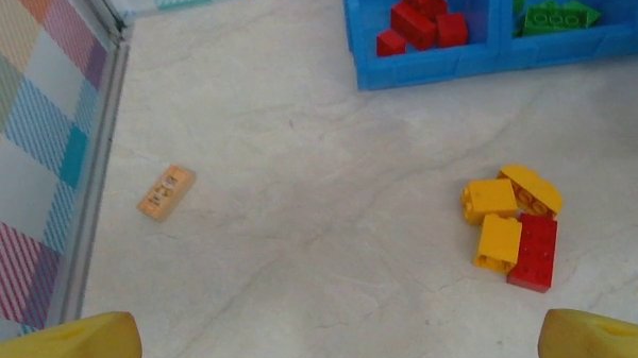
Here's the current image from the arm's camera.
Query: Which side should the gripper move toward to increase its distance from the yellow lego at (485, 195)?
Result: left
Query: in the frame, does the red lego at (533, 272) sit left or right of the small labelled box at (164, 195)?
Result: right
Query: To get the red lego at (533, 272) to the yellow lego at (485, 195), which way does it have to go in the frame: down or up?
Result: up
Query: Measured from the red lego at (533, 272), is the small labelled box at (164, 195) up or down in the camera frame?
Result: up
